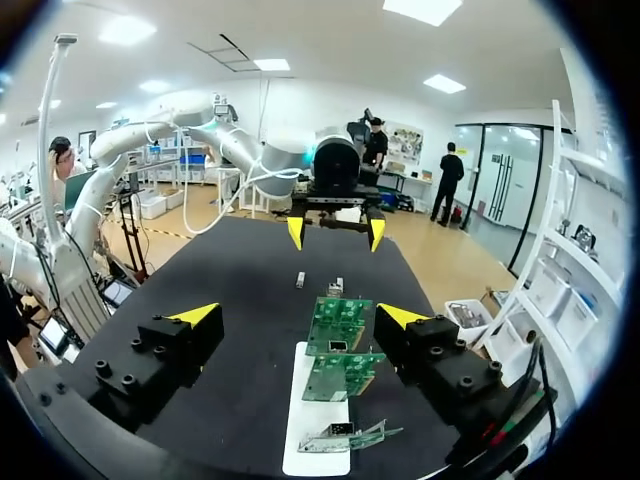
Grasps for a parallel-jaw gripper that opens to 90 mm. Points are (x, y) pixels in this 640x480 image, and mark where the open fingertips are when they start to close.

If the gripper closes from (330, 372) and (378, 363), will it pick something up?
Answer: No

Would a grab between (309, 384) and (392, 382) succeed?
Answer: No

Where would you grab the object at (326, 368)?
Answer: [[304, 363], [382, 364]]

